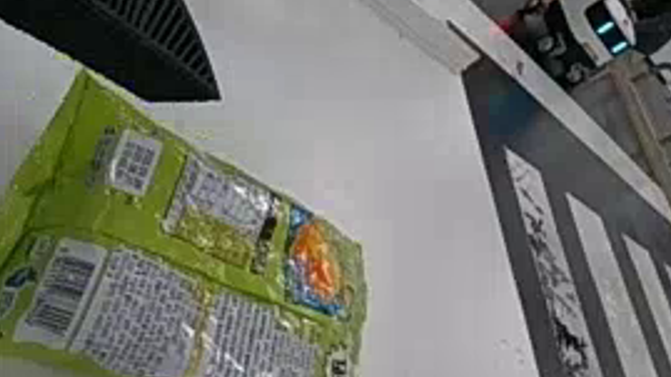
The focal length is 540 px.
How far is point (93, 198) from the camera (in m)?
0.27
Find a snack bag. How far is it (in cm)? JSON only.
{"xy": [153, 270], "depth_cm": 27.0}
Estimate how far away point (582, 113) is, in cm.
493.7
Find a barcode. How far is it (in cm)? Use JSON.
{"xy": [71, 270], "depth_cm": 24.6}
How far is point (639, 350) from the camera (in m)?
3.31
